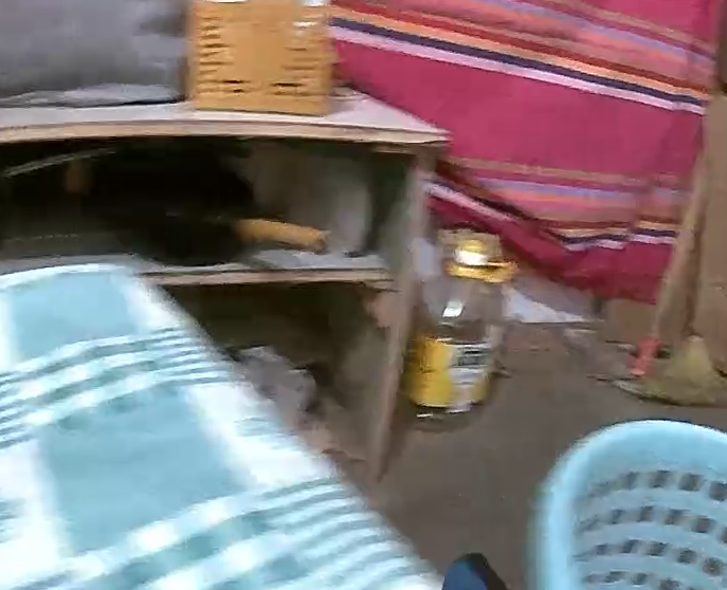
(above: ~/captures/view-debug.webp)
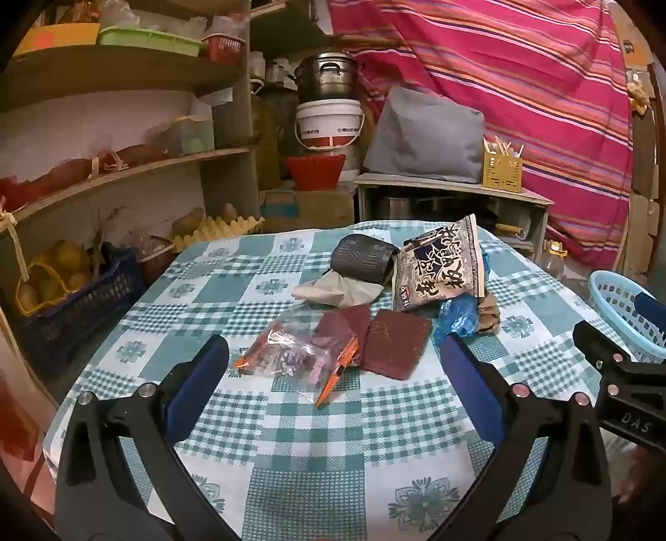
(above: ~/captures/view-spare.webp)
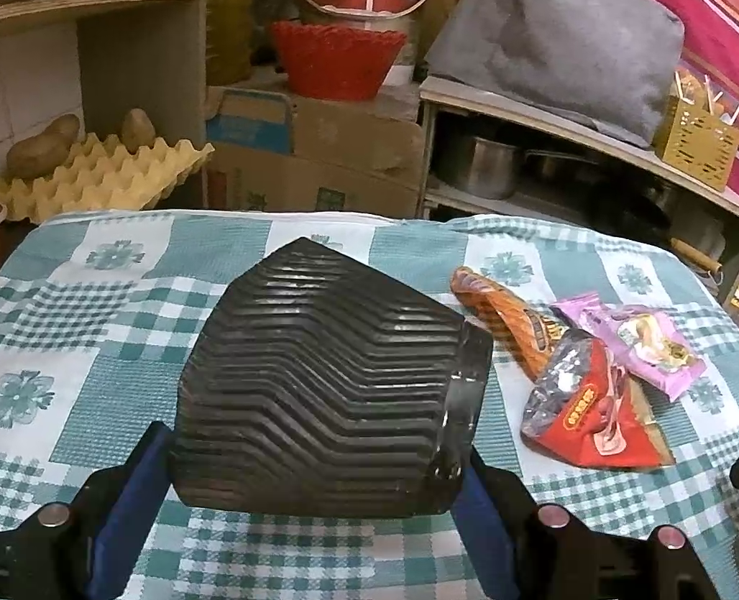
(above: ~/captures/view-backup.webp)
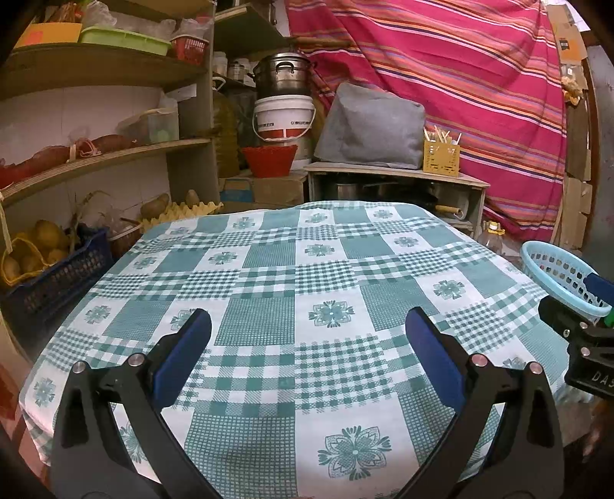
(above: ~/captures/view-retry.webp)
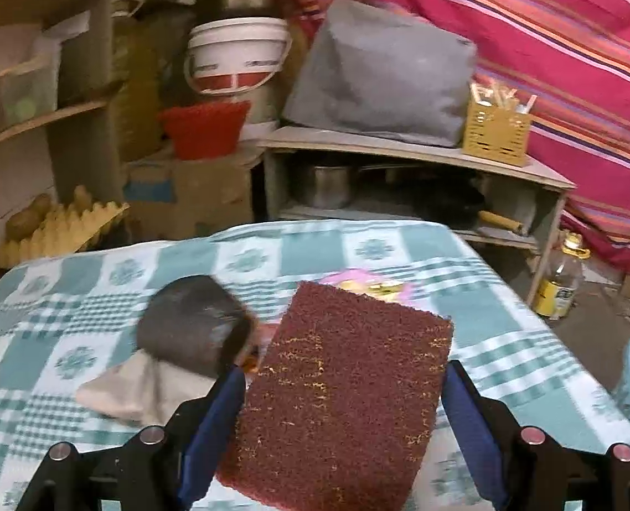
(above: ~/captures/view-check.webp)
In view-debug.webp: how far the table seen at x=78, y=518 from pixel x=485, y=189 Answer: 1147 millimetres
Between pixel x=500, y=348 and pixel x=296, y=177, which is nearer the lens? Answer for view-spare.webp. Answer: pixel x=500, y=348
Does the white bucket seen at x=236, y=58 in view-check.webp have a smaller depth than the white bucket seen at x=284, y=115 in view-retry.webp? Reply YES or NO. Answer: YES
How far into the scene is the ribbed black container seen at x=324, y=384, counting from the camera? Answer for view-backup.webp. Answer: 101 millimetres
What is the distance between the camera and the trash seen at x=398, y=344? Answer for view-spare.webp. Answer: 238 millimetres
